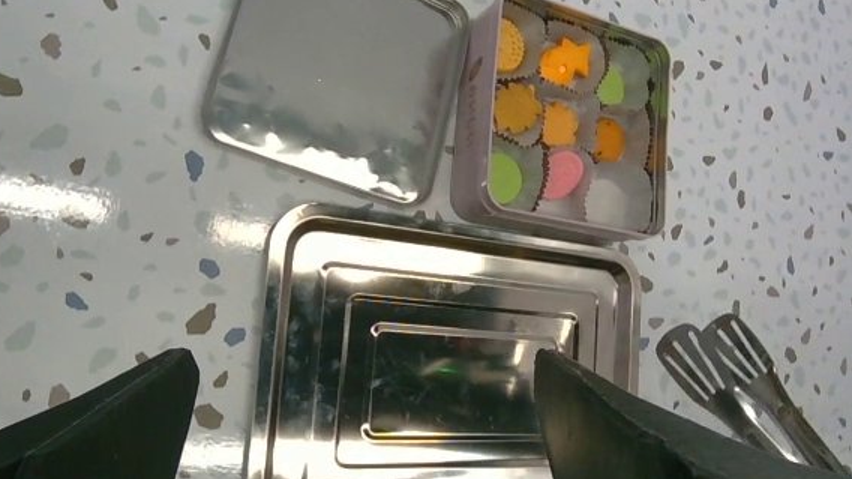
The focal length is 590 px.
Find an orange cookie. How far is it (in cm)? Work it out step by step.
Pixel: (516, 108)
Edges: (517, 83), (517, 132)
Apparent size = 132 − 83 = 49 px
Real size ≈ 4.0 cm
Distance = focal length × real size ÷ apparent size = 590 × 4.0 ÷ 49 = 48.2 cm
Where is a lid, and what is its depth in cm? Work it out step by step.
Pixel: (333, 86)
Edges: (232, 25), (453, 95)
Apparent size = √((453 − 232)² + (95 − 25)²) = 232 px
Real size ≈ 18.4 cm
Distance = focal length × real size ÷ apparent size = 590 × 18.4 ÷ 232 = 46.8 cm
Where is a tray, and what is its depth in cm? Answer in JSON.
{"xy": [396, 439], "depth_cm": 45.3}
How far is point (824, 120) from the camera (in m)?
0.692
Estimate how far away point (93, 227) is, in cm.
38.3
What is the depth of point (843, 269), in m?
0.686
